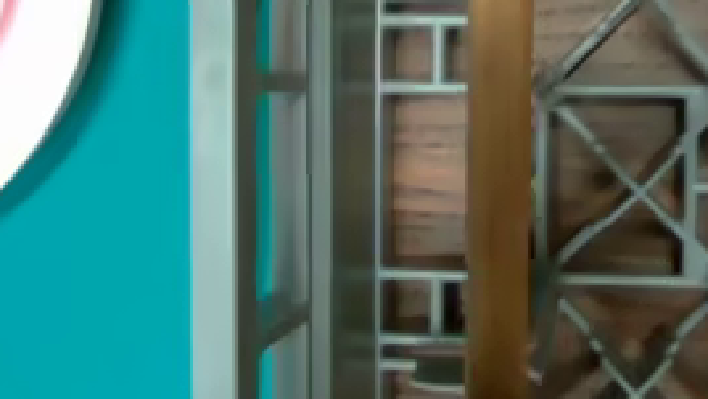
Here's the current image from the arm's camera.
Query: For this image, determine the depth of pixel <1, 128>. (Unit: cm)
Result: 27.7
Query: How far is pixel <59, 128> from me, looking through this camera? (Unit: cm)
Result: 28.5
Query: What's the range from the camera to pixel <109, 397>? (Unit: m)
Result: 0.289
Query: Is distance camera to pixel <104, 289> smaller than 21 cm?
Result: no
